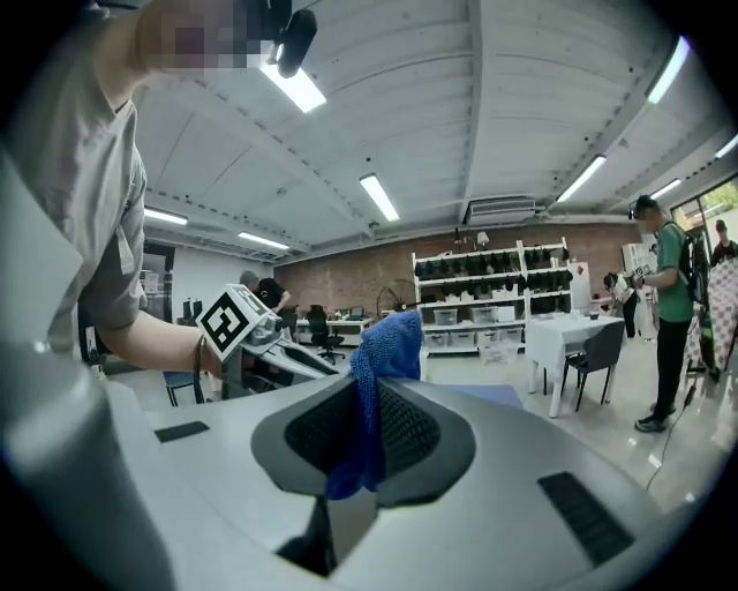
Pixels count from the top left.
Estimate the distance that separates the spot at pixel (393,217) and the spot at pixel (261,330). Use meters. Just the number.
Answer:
2.91
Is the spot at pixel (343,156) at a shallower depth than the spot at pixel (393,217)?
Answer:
yes
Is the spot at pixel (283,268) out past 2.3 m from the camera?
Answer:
yes
